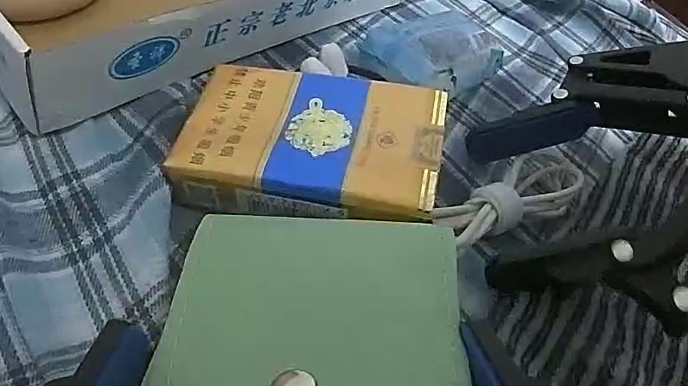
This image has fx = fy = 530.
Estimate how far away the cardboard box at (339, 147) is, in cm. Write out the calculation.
True span ≈ 8.5 cm
Edges: (180, 134), (441, 156)
Apparent span = sqrt((441 - 180)^2 + (156 - 134)^2) = 262 px
Distance = focal length * true span / apparent span = 530 * 8.5 / 262 = 17.2 cm
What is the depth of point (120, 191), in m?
0.177
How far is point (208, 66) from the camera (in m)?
0.228
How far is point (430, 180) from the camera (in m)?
0.157
